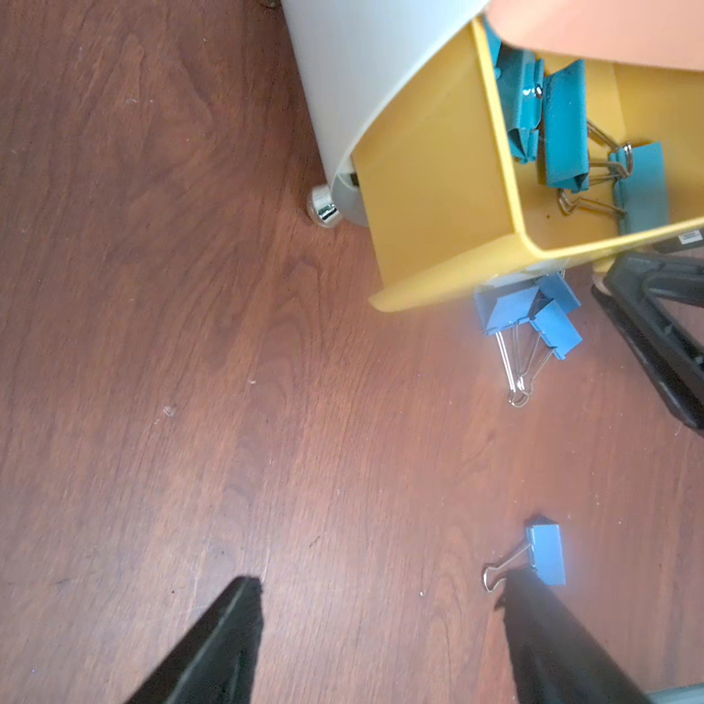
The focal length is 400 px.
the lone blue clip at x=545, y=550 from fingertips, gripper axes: 137 millimetres right, 203 millimetres down and 172 millimetres forward
